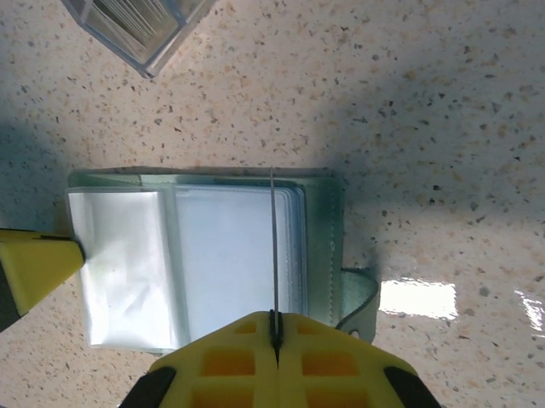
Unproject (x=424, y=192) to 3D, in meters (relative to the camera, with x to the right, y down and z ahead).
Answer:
(0.057, -0.006, 0.126)

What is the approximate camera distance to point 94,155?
0.604ft

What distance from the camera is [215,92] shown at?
0.148m

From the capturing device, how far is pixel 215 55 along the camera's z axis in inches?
5.68

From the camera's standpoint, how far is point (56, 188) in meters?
0.202

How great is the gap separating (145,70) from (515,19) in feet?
0.472

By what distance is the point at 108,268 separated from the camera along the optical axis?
18.6 centimetres

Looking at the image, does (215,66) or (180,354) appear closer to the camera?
(180,354)

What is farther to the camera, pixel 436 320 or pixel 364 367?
pixel 436 320

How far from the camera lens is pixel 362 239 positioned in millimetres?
139

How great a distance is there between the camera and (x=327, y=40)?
126mm

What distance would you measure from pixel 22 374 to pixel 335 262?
28.6 cm

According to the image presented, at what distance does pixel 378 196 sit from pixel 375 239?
0.71 inches

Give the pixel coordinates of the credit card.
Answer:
(275, 255)

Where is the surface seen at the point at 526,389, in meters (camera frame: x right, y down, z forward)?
(0.098, 0.071, 0.128)

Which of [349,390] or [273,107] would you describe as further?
[273,107]

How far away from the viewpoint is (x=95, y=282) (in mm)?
192

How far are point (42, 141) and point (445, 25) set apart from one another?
0.708 feet
